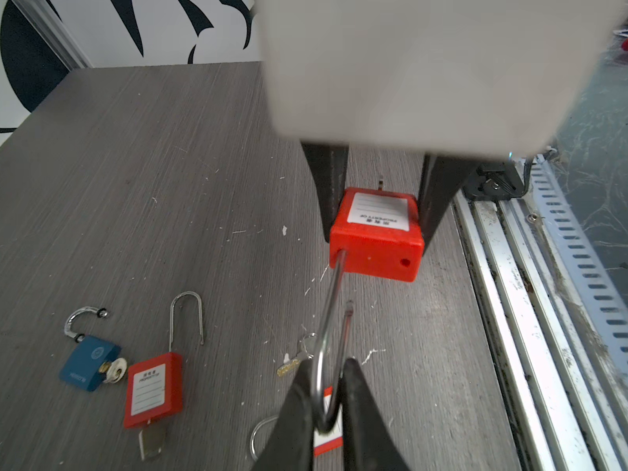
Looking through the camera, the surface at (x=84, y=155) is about 43 cm away.
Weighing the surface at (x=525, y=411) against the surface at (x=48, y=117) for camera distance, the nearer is the surface at (x=525, y=411).
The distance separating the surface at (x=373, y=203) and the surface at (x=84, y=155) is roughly 51 cm.
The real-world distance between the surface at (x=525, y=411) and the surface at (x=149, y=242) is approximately 42 cm.
